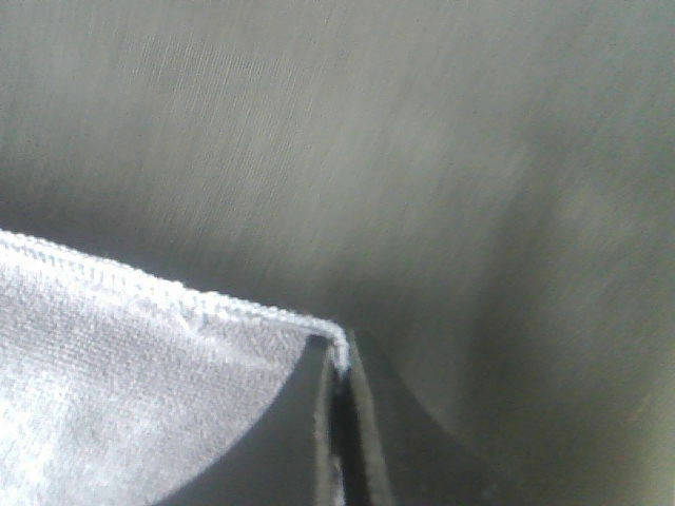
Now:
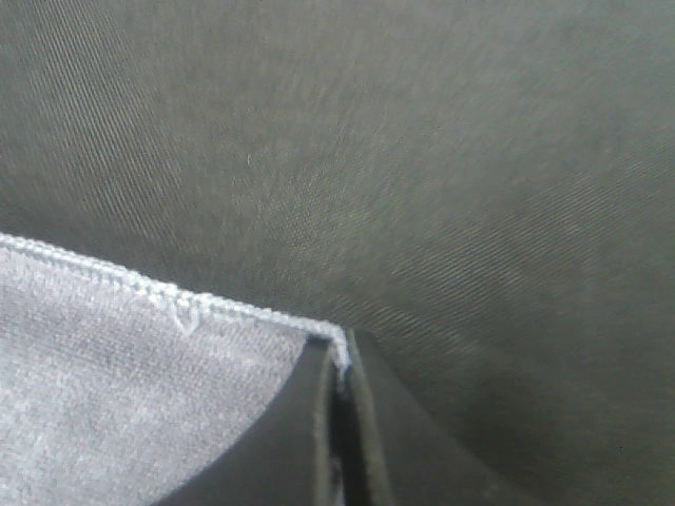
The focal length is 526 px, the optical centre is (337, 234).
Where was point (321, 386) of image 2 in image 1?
on the gripper
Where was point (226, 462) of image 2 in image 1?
on the gripper
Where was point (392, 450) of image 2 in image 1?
on the gripper
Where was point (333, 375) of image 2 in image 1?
on the gripper
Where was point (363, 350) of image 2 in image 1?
on the gripper
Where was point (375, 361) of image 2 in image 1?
on the gripper
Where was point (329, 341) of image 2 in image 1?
on the gripper
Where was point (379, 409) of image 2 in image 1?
on the gripper
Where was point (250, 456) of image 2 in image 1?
on the gripper
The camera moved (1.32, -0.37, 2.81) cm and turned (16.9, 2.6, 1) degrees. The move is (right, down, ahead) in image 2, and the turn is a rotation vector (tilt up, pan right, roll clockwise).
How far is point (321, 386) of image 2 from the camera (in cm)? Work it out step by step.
Match in image 1: it moves with the camera, so can't triangulate
Depth by eye ≈ 9.1 cm
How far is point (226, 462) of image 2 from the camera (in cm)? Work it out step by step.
Match in image 1: it moves with the camera, so can't triangulate
Depth by eye ≈ 6.9 cm
